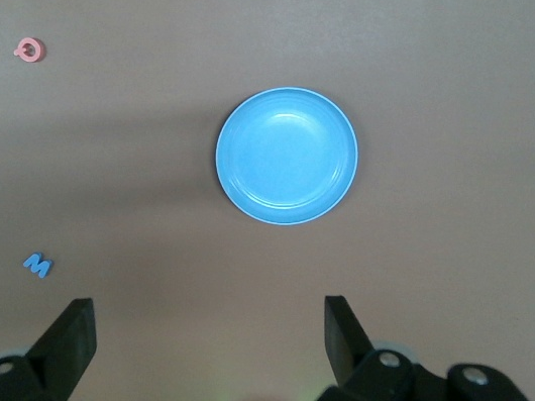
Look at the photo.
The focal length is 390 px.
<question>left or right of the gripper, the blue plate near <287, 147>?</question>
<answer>It's right for the blue plate near <287, 147>.</answer>
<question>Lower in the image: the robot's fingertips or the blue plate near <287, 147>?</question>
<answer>In the image, the robot's fingertips appear lower than the blue plate near <287, 147>.</answer>
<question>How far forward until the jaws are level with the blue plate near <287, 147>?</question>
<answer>The blue plate near <287, 147> is 402 mm ahead.</answer>
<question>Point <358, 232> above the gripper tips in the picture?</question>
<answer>Yes.</answer>
